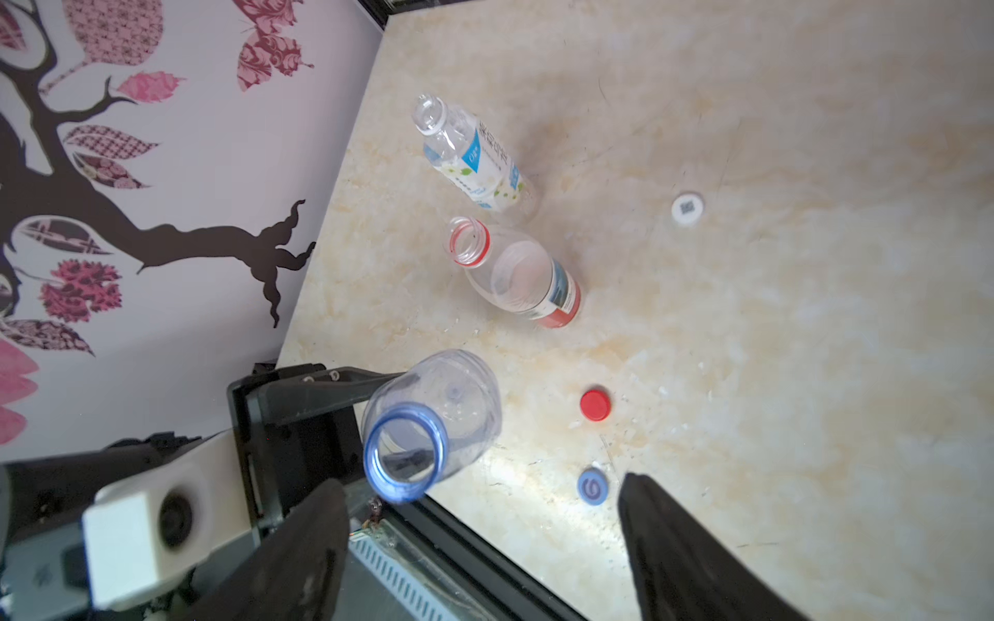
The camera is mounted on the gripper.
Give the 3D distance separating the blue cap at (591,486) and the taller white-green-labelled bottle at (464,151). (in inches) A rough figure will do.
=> 14 inches.
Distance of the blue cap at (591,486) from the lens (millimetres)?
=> 373 millimetres.
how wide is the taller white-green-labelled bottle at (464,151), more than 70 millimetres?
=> No.
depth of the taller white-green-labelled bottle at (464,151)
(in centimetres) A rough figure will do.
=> 32 centimetres.
